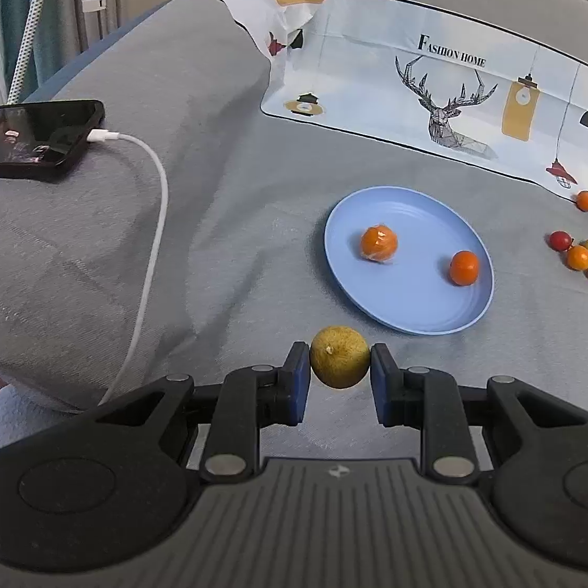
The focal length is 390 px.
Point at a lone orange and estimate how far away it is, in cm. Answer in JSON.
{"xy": [586, 199], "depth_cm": 57.3}
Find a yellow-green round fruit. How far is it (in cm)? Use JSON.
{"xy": [340, 355], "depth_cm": 13.0}
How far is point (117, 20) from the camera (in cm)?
72.4
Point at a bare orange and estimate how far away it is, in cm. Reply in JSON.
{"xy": [463, 267], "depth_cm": 41.0}
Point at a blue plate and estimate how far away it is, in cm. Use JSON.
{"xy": [408, 314], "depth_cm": 38.7}
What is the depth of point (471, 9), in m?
0.545
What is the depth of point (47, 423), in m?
0.193
